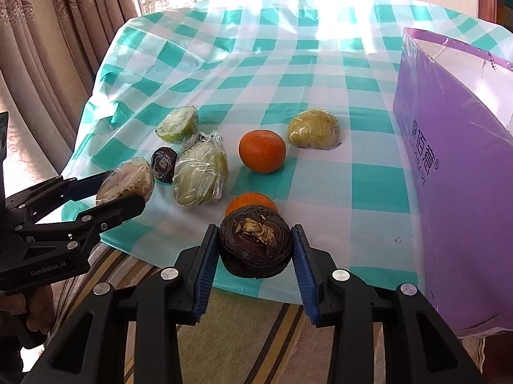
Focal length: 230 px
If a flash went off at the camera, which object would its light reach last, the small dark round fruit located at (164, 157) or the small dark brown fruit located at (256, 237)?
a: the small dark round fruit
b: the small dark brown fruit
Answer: a
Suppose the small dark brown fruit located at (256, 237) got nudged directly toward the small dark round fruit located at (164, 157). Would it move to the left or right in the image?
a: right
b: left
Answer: b
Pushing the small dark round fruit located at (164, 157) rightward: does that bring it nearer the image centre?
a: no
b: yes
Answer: b
